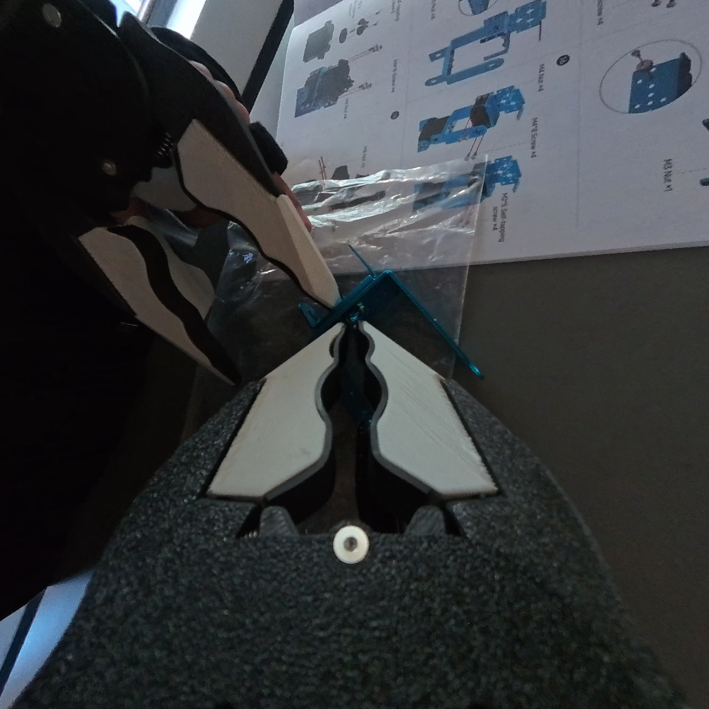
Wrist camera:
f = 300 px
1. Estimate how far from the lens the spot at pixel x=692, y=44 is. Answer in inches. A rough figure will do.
The spot at pixel x=692, y=44 sits about 5 inches away.
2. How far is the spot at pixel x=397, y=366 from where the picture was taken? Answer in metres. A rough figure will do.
I'd estimate 0.10 metres.
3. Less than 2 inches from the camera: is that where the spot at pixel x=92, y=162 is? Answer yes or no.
no
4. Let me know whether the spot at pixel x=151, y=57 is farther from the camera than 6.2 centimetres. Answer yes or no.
yes
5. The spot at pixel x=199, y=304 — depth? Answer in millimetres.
185 millimetres, roughly.
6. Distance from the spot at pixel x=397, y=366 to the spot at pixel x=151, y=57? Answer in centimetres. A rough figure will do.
About 14 centimetres.
